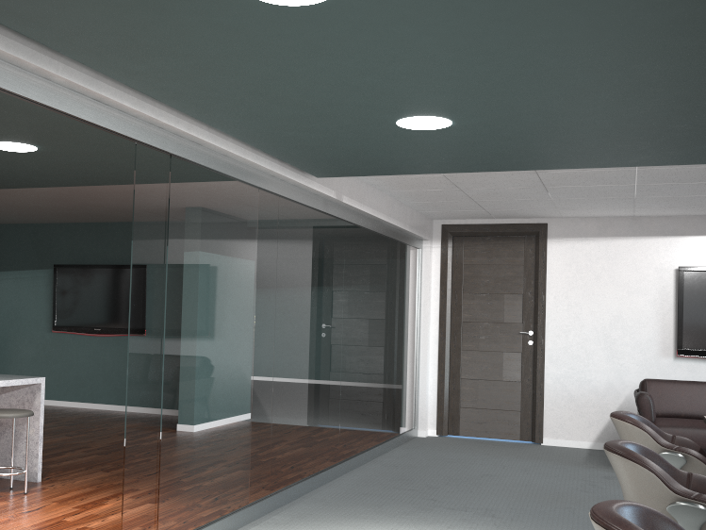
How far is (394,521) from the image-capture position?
476 centimetres

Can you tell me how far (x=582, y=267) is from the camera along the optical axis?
814 cm

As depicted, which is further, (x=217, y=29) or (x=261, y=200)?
(x=261, y=200)

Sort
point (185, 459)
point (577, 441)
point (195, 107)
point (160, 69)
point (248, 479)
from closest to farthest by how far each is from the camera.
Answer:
point (160, 69), point (195, 107), point (185, 459), point (248, 479), point (577, 441)

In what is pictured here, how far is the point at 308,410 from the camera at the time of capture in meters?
5.50

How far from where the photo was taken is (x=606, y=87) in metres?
3.17

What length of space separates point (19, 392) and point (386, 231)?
10.8 ft

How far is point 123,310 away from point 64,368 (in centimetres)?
113

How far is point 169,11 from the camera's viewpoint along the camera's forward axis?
8.03 feet

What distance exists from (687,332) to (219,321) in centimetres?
507

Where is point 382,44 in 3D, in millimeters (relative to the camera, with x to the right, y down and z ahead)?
(92, -707, 2722)

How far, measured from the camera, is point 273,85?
3.21 metres

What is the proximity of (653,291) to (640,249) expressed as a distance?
1.35ft

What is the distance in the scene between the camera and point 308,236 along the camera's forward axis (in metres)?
5.48

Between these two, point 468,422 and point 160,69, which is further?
point 468,422

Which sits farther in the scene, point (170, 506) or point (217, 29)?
point (170, 506)

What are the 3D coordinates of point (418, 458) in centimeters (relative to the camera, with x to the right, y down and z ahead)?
(54, 163, 702)

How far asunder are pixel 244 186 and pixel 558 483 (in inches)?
131

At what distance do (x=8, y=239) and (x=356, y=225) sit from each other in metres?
5.76

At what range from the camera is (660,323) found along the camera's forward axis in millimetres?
7896

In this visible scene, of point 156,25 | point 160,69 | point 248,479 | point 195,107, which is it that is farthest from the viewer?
point 248,479

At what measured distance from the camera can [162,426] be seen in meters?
3.73

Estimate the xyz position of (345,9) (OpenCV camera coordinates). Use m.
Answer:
(-0.02, -0.73, 2.42)
